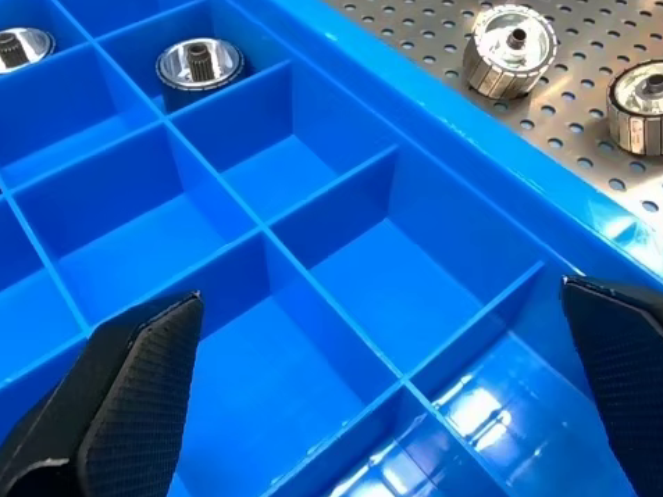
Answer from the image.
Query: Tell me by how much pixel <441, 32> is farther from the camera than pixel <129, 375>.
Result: 25.2 centimeters
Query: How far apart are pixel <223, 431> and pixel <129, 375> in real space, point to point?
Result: 10.8 centimeters
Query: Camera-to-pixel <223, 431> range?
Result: 17.1 centimeters
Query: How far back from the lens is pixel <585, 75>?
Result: 30.0 centimeters
